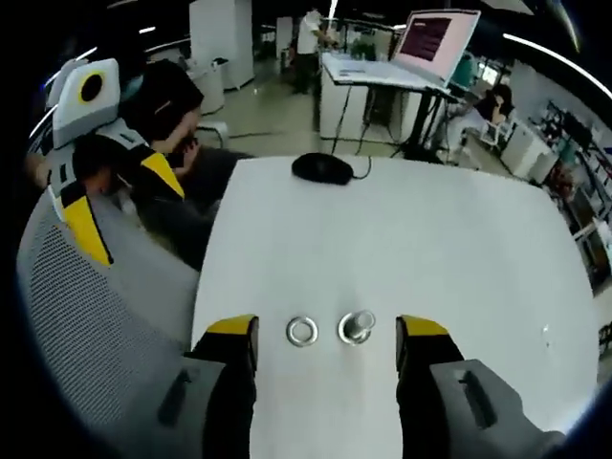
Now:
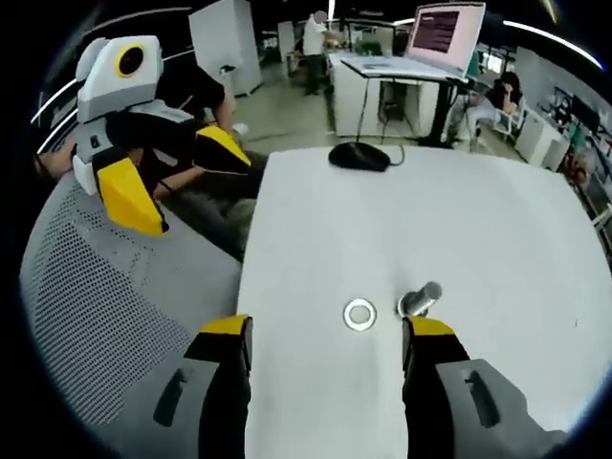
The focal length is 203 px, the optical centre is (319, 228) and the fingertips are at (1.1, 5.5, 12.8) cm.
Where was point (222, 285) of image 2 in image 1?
[181, 293]
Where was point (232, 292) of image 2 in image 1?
[190, 302]
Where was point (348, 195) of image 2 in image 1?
[305, 209]
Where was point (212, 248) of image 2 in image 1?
[171, 258]
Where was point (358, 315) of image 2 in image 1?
[300, 331]
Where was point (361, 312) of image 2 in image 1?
[303, 329]
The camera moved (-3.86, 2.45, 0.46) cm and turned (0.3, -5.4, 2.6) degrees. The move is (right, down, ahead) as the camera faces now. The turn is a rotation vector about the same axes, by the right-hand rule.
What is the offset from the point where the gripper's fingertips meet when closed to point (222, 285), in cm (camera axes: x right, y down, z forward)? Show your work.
Match in image 1: (181, 293)
Lens distortion: too large to triangulate
Depth by eye: about 22.2 cm
Right of the camera: about -12.0 cm
Down from the camera: about 7.0 cm
Offset = (right, down, depth) - fingertips = (-12.0, 7.0, 22.2) - (1.1, 5.5, 12.8) = (-13.1, 1.5, 9.4) cm
Between the fingers? no
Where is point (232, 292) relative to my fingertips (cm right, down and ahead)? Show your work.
Match in image 1: (190, 302)
Lens distortion: too large to triangulate
Depth by eye: about 23.5 cm
Right of the camera: about -11.2 cm
Down from the camera: about 8.2 cm
Offset = (right, down, depth) - fingertips = (-11.2, 8.2, 23.5) - (1.1, 5.5, 12.8) = (-12.3, 2.7, 10.7) cm
Between the fingers? no
